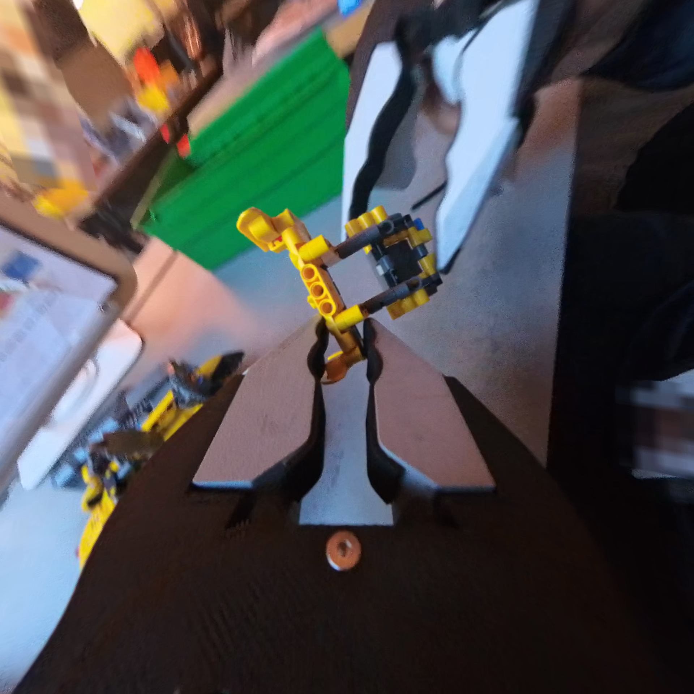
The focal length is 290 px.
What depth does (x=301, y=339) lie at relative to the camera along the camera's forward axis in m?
0.11

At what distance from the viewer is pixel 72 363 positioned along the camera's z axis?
1.060 feet

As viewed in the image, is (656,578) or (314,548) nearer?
(314,548)

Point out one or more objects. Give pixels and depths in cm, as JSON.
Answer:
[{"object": "screen", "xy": [37, 319], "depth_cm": 32.2}, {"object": "green board", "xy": [262, 150], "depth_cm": 30.1}, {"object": "grey table", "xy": [499, 319], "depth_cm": 18.4}]

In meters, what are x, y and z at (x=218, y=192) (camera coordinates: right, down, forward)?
(-0.146, -0.175, 0.329)

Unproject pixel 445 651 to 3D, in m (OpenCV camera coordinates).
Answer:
(0.013, 0.042, 0.040)

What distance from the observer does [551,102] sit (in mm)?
255

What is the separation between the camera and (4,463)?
283 millimetres

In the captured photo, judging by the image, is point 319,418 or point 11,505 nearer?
point 319,418

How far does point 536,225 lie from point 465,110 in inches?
4.42

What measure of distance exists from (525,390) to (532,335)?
0.03 meters

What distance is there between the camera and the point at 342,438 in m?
0.20

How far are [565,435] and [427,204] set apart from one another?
21.5 centimetres

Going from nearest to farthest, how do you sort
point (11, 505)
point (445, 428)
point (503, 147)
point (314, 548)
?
point (314, 548)
point (445, 428)
point (503, 147)
point (11, 505)

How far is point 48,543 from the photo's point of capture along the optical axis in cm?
29.4

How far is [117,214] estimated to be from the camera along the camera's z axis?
1719 millimetres

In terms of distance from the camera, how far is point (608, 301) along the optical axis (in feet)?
0.73

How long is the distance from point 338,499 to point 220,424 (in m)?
0.13
